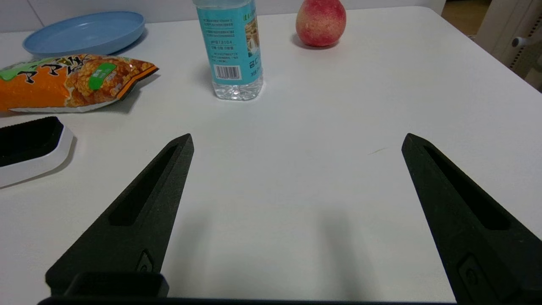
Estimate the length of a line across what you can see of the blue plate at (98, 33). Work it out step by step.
Physical span ≈ 20.4 cm
Opposite edges: (25, 39), (143, 30)
Apparent span = √((143 − 25)² + (39 − 30)²) = 118 px
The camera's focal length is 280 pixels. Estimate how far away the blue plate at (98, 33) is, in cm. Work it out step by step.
Depth = focal length × physical span ÷ apparent span = 280 × 20.4 ÷ 118 = 48.4 cm
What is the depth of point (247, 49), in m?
0.300
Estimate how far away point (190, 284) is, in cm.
18.2
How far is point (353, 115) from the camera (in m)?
0.305
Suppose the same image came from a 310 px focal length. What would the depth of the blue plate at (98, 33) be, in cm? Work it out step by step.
Depth = focal length × physical span ÷ apparent span = 310 × 20.4 ÷ 118 = 53.6 cm
